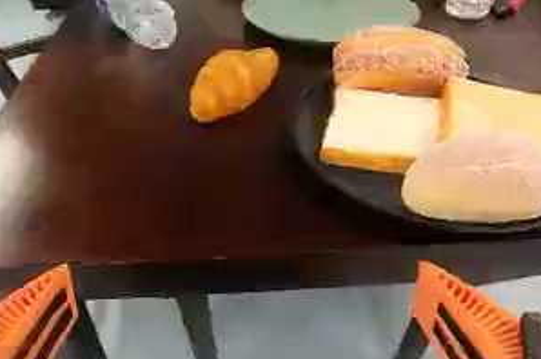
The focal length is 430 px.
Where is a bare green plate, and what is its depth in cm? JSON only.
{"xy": [322, 9], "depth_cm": 64.5}
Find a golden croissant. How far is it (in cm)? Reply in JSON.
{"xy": [233, 80], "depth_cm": 42.5}
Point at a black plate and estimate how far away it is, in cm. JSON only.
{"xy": [374, 189], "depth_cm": 34.5}
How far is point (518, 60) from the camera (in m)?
0.525
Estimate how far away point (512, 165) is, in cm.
28.9
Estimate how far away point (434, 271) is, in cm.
16.8
